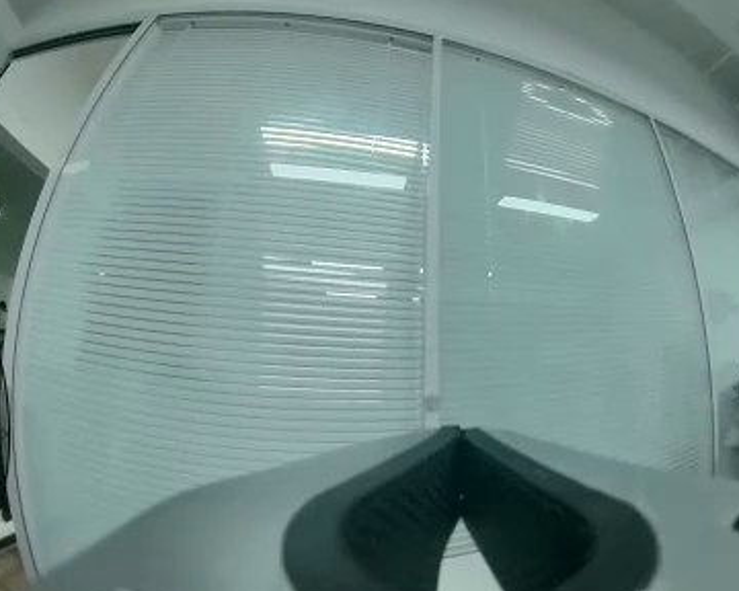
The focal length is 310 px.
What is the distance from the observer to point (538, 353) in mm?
695

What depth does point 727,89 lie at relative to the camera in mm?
1132

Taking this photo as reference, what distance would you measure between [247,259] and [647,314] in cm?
116.1

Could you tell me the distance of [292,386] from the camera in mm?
672

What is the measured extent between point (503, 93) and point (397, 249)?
2.297 ft

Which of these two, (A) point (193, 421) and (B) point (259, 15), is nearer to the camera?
(A) point (193, 421)

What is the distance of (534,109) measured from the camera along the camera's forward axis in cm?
85.6

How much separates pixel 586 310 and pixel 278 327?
794 millimetres

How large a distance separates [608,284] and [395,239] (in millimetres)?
657

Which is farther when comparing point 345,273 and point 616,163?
point 616,163

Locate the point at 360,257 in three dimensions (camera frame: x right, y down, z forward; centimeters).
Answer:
(-2.3, -8.8, 73.3)

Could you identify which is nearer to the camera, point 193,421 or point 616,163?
point 193,421

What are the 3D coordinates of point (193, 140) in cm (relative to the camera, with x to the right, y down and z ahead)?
(-48.8, -39.4, 77.3)

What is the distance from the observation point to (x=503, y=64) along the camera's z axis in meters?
0.893

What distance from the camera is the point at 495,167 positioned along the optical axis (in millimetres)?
795

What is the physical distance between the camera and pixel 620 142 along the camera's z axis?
0.864 m

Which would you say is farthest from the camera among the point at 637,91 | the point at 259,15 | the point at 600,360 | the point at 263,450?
the point at 637,91

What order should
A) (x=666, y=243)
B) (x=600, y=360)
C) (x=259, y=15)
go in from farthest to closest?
(x=259, y=15), (x=666, y=243), (x=600, y=360)

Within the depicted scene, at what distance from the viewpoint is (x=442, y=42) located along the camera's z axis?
0.890m

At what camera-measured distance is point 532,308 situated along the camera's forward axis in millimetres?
717

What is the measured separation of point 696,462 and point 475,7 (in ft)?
6.727

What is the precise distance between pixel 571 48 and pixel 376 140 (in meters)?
1.139

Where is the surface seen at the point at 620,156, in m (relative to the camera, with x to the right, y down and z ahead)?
(0.928, -0.541, 0.848)
